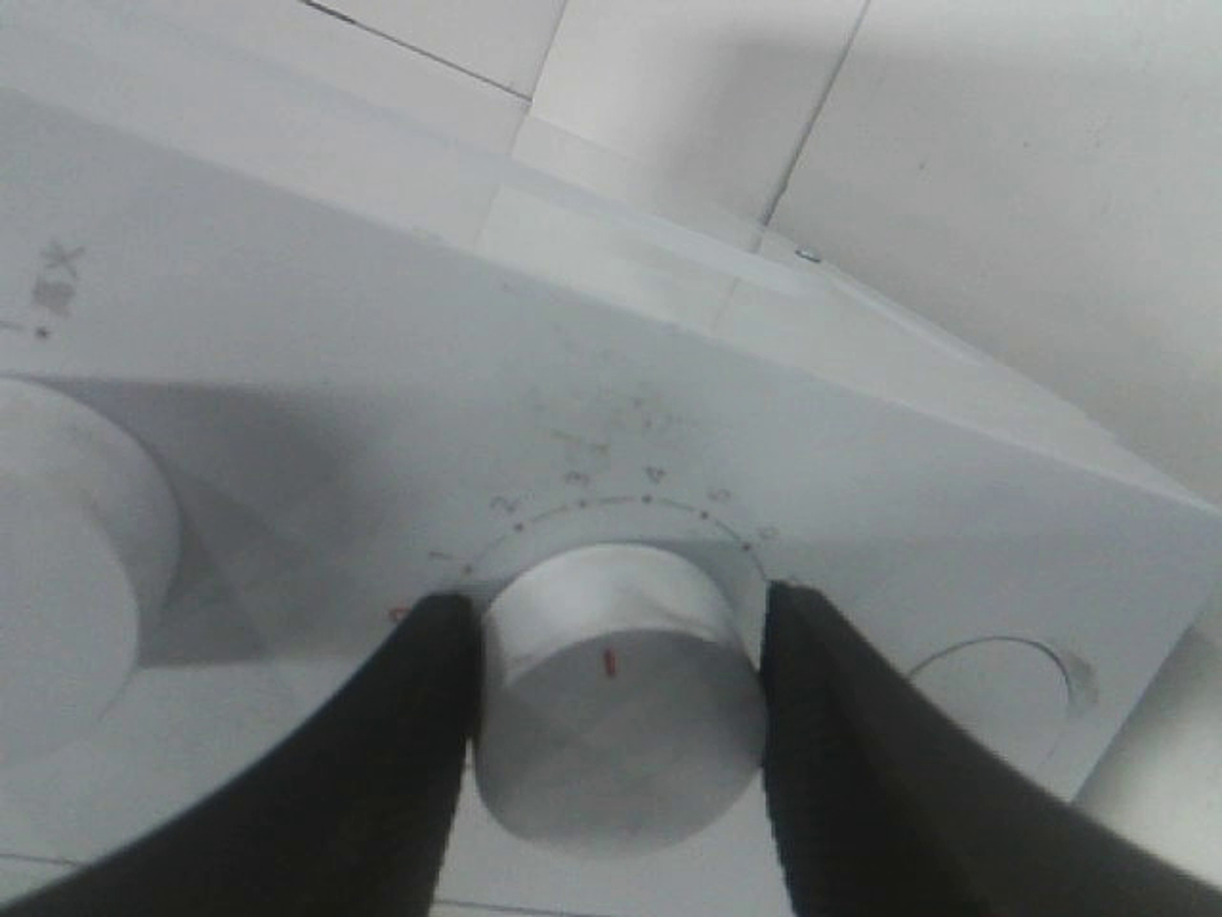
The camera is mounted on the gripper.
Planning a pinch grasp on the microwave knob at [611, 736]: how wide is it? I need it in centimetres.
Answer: Around 3.3 centimetres
